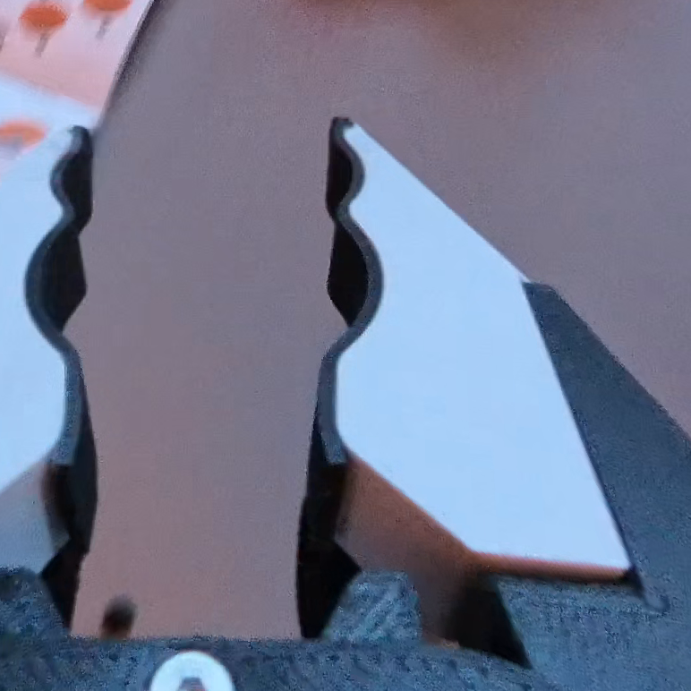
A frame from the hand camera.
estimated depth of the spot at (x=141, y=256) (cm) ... 20
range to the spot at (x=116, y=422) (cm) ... 20
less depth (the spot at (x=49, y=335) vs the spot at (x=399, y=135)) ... spot at (x=49, y=335)
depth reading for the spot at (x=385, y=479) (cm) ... 7
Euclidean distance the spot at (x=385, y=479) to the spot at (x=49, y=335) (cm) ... 4
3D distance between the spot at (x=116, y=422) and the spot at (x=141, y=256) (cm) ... 5
